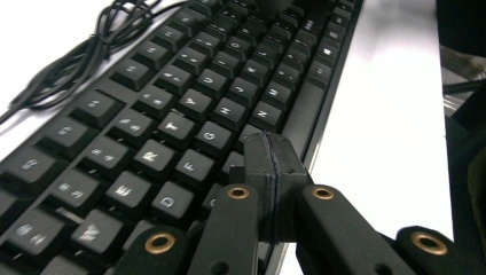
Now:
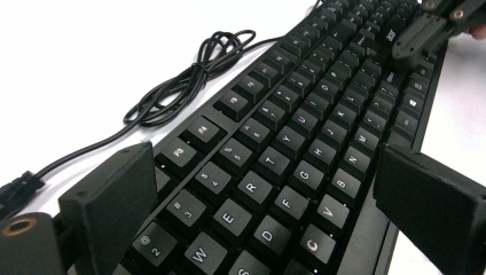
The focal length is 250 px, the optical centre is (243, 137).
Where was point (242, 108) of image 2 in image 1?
[142, 76]
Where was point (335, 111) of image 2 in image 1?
[245, 68]
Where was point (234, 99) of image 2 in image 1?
[132, 67]
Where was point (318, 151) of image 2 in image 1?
[225, 110]
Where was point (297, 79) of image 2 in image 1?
[205, 40]
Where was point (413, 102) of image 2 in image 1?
[327, 51]
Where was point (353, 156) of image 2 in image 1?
[263, 110]
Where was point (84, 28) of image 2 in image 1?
out of view
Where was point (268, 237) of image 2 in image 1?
[168, 203]
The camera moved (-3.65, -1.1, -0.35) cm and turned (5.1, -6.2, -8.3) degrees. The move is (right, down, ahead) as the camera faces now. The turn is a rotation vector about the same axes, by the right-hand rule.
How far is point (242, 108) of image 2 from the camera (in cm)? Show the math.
Same point in image 1: (142, 76)
Lens distortion: small
Without the rotation = (142, 76) rotated by (-5.1, 6.2, 8.3) degrees = (181, 90)
Parallax in x = 181 - 242 = -61 px
Pixels from centre = 181 - 243 = -62 px
Depth = (focal length · move right - pixels from centre · move ahead) / parallax = (250 · (-3.65) - (-62) · (-0.35)) / (-61) = (-912.5 - 21.7) / (-61) = -934.2 / (-61) = 15.3 cm
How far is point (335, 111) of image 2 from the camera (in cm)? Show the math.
Same point in image 1: (245, 68)
Lens distortion: small
Without the rotation = (245, 68) rotated by (-5.1, 6.2, 8.3) degrees = (280, 94)
Parallax in x = 280 - 335 = -55 px
Pixels from centre = 280 - 243 = 37 px
Depth = (focal length · move right - pixels from centre · move ahead) / parallax = (250 · (-3.65) - 37 · (-0.35)) / (-55) = (-912.5 - (-12.95)) / (-55) = -899.55 / (-55) = 16.4 cm
